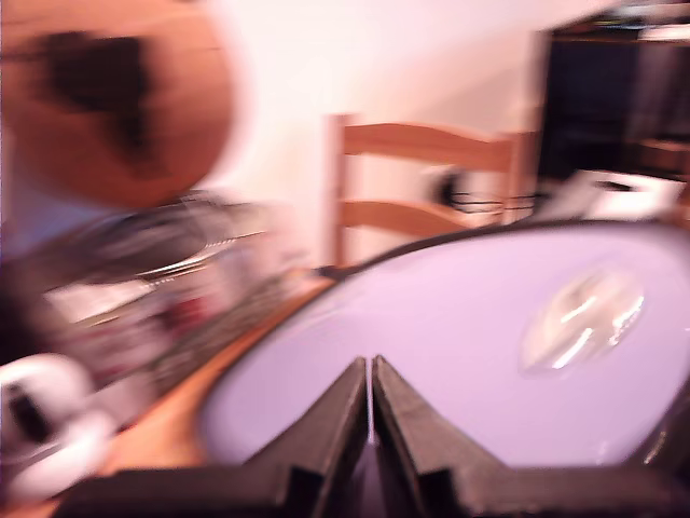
which one closer to camera, the spot at (x=271, y=501) or the spot at (x=358, y=422)?
spot at (x=271, y=501)

More than 7 cm between the camera and the spot at (x=389, y=387)? Yes or no?
Yes

Tell me how far into the scene the spot at (x=278, y=453) sits, measured from the camera. Report lengths in cm.
8.3

